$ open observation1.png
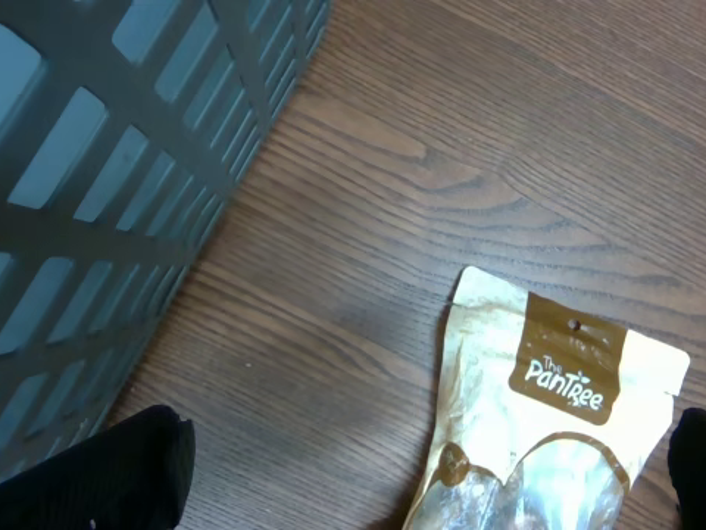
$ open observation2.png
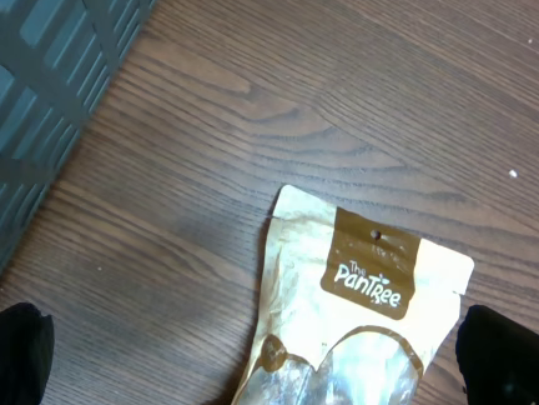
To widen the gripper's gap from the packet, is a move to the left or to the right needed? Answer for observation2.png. left
